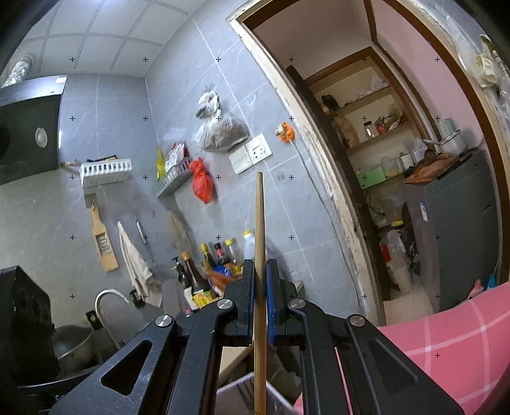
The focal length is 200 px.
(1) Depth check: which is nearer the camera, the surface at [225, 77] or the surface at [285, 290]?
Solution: the surface at [285, 290]
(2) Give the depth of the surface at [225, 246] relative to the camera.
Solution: approx. 85.1 centimetres
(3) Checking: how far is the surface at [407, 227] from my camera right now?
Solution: approx. 119.7 centimetres
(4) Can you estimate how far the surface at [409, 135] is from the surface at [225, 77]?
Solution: approx. 167.1 centimetres
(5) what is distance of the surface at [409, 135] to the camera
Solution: approx. 128.7 centimetres
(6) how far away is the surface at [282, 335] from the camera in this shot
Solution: approx. 6.6 centimetres
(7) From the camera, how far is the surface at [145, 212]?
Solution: approx. 84.6 centimetres
